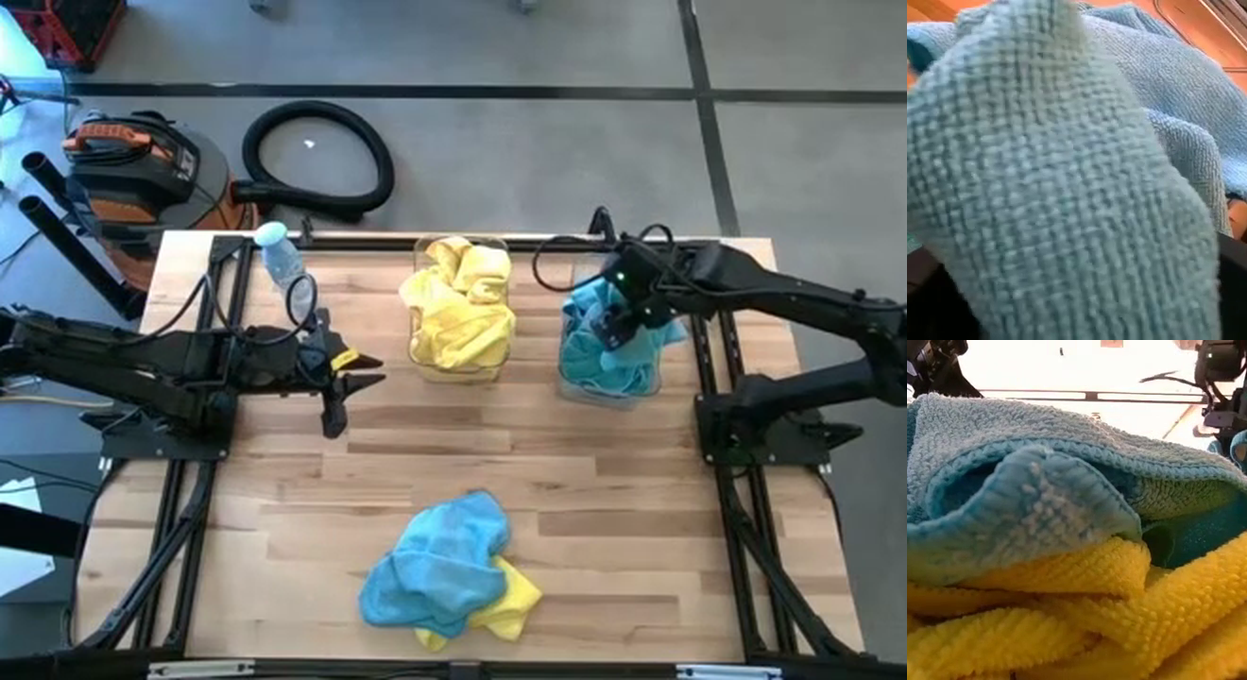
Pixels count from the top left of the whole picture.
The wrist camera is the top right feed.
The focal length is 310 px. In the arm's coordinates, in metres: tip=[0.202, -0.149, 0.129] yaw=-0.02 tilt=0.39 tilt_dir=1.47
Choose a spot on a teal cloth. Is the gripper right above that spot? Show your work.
Teal cloth: at (1052, 208)
Spot straight below the gripper: (1077, 223)
Gap right in the image ≈ -0.011 m
Gap up in the image ≈ 0.010 m
Image right, in the arm's axes = (cos(yaw), sin(yaw)) = (cos(-0.02), sin(-0.02)) = (1.000, -0.020)
Image up, in the arm's axes = (-sin(yaw), cos(yaw)) = (0.020, 1.000)
Move = gap right × image right + gap up × image up = -0.011 × (1.000, -0.020) + 0.010 × (0.020, 1.000) = (-0.011, 0.010) m
Goal = tip + move = (0.202, -0.149) + (-0.011, 0.010) = (0.191, -0.139) m
Distance to move = √((-0.011)² + 0.010²) = 0.015 m
Lined up (within 0.02 m)? 0.015 < 0.02, so yes
